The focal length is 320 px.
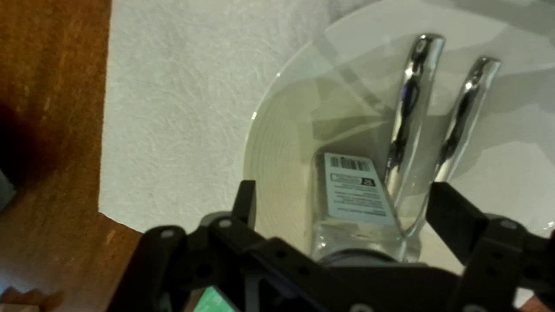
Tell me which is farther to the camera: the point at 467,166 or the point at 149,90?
the point at 149,90

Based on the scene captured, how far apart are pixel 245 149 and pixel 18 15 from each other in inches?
6.93

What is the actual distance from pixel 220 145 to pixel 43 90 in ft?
0.444

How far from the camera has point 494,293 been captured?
74 mm

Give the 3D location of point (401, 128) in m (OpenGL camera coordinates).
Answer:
(0.077, 0.017, -0.196)

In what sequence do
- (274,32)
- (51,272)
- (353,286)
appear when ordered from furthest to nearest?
(51,272) > (274,32) > (353,286)

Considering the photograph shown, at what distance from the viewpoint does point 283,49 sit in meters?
0.194

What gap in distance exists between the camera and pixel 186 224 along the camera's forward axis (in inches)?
10.46

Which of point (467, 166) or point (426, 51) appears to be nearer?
point (426, 51)

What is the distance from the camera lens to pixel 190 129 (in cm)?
22.8

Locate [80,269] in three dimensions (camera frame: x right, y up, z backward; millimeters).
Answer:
(-192, -111, -315)

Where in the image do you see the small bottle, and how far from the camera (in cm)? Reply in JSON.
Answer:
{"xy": [356, 191], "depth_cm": 16.9}

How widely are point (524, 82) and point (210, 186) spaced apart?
0.688ft

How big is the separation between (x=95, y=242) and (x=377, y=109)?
0.271 metres

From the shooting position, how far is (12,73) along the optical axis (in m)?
0.233

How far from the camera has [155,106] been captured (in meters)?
0.224

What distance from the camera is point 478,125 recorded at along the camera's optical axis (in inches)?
7.47

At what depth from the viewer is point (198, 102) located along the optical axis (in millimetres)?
218
